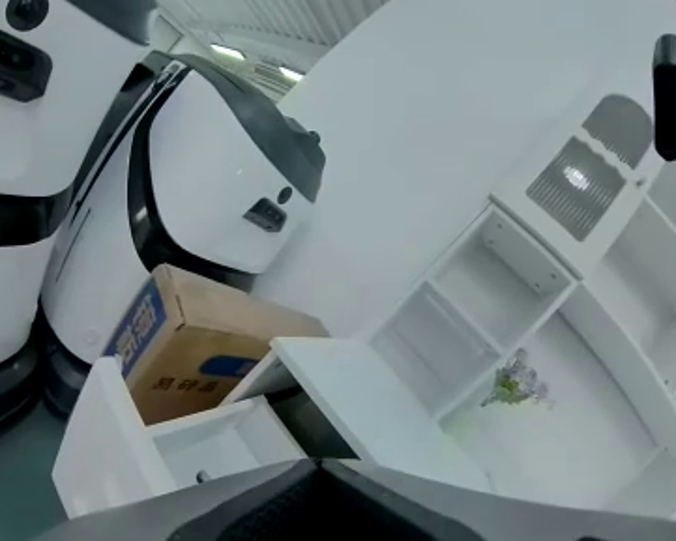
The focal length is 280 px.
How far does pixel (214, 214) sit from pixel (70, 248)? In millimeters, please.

413 millimeters.

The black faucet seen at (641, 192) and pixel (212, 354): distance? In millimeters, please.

I can't find the black faucet in this picture.

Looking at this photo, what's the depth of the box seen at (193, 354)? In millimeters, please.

445 millimeters.

